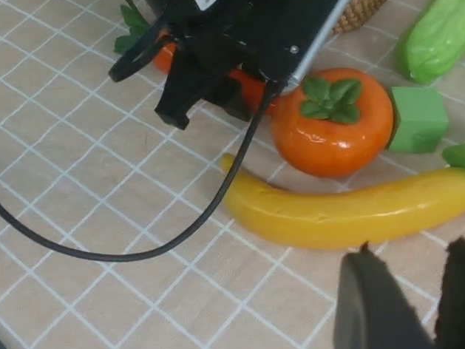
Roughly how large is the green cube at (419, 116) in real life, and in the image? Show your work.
Real span ≈ 4.9 cm
Edges: (417, 153), (421, 87)
Apparent span = √((421 − 417)² + (153 − 87)²) = 66 px
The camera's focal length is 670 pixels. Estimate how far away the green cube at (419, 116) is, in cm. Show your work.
Depth = focal length × real span / apparent span = 670 × 4.9 / 66 = 49.7 cm
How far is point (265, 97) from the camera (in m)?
0.44
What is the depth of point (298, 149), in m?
0.49
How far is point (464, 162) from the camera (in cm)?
46.6
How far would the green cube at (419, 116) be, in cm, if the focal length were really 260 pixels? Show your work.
Depth = focal length × real span / apparent span = 260 × 4.9 / 66 = 19.3 cm
